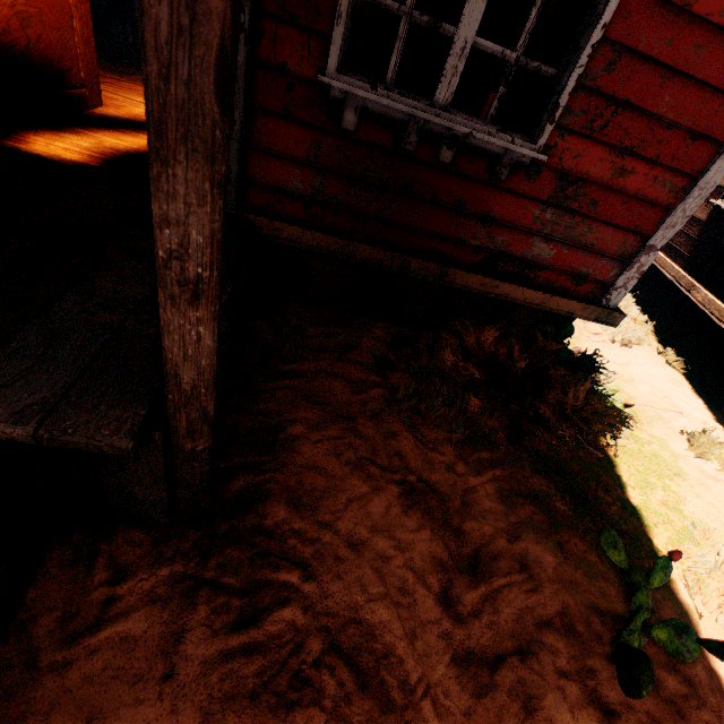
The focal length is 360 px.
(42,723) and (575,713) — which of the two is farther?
(575,713)

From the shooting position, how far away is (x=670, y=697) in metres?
1.58

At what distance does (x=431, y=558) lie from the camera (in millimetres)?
1730

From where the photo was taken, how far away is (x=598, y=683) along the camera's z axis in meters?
1.54

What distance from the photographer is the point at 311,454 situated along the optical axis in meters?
1.98

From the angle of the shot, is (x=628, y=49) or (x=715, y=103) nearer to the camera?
(x=628, y=49)

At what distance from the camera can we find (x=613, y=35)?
2.01m

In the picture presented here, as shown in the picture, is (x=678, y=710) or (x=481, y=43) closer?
(x=678, y=710)

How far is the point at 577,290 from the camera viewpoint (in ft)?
10.0

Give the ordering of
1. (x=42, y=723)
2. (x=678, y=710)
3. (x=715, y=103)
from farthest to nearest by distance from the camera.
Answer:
1. (x=715, y=103)
2. (x=678, y=710)
3. (x=42, y=723)

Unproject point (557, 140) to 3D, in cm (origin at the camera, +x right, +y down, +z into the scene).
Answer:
(126, -143, 234)

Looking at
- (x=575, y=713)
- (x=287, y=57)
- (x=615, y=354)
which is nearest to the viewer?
(x=575, y=713)

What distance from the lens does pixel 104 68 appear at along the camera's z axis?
4.99m

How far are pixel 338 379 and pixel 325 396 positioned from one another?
192mm

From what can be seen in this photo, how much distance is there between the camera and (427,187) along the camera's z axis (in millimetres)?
2484

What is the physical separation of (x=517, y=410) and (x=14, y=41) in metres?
4.15

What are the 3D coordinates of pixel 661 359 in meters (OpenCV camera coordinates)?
(3.65, -0.03, 4.42)

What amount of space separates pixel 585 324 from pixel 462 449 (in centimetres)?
334

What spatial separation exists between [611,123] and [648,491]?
97.2 inches

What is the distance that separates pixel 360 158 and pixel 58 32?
101 inches

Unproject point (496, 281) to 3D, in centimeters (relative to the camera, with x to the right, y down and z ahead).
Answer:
(106, -64, 285)

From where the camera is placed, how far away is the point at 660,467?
278 cm

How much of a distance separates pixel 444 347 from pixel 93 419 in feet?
7.14
